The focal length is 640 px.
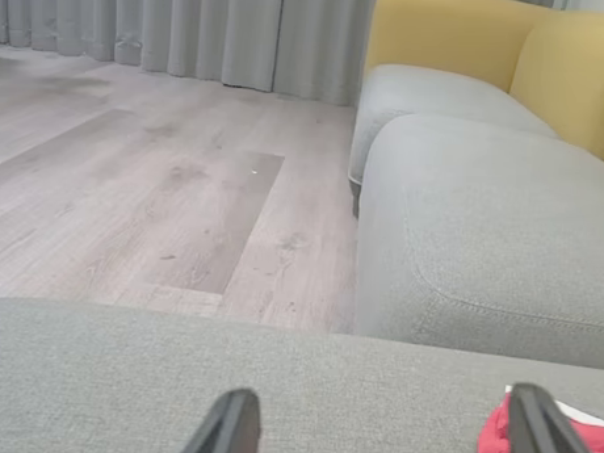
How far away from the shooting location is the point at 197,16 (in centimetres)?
391.0

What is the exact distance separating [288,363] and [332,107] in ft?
11.478

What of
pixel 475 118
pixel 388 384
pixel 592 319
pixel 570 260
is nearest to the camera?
pixel 388 384

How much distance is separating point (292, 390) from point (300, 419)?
34 millimetres

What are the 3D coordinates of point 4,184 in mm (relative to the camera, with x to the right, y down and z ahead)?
(-775, -101, 1823)

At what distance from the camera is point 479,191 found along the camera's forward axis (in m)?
0.985

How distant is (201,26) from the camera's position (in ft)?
12.847

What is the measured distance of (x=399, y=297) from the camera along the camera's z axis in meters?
0.741

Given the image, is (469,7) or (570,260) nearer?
(570,260)

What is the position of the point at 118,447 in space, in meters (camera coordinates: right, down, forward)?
(-0.094, 0.113, 0.325)

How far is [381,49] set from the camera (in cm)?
303.9

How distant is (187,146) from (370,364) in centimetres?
214.0

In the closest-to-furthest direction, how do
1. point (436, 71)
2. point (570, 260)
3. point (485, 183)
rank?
point (570, 260), point (485, 183), point (436, 71)

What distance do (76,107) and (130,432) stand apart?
2.692 m

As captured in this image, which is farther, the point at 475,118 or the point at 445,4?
the point at 445,4

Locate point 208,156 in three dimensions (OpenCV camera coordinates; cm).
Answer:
(-32.4, -23.6, 240.5)

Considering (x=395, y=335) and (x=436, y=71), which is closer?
(x=395, y=335)

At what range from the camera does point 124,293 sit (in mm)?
1316

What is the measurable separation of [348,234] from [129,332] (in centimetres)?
141.1

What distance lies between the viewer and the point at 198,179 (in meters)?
2.135

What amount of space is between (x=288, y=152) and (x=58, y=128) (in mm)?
822

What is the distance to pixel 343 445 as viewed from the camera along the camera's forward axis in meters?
0.339

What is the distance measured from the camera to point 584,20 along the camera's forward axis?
85.56 inches
